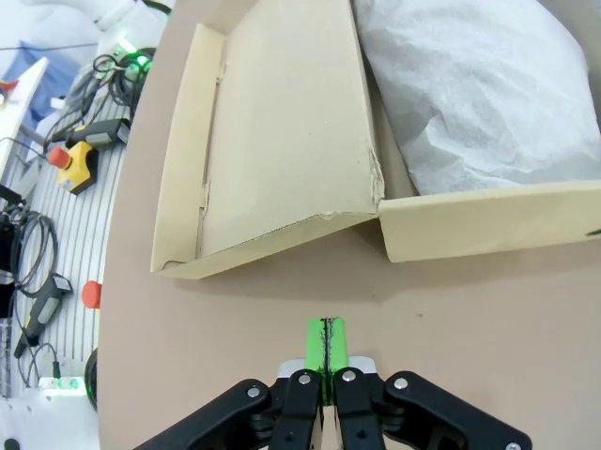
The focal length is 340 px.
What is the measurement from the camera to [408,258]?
24.5cm

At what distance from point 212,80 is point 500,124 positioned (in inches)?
12.78

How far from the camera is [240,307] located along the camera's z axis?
0.290 meters

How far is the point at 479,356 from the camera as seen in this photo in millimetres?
219

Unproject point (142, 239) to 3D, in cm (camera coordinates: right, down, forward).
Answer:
(-17.5, 0.7, 35.2)

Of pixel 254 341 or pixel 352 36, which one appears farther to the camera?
pixel 254 341

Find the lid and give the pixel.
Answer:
[283, 142]

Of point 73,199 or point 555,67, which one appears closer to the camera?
point 555,67

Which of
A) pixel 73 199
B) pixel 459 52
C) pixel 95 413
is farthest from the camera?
pixel 73 199

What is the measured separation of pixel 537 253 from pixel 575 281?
0.043 meters

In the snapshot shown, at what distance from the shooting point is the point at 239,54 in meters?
0.355

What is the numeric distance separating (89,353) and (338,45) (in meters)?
0.575

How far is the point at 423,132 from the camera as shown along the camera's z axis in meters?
0.211

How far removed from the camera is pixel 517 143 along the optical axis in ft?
0.557

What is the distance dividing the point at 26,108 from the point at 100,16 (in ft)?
1.387

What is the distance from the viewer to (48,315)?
512 millimetres

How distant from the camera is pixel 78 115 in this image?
2.201 ft

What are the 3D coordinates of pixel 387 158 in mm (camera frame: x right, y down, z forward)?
(77, -66, 289)
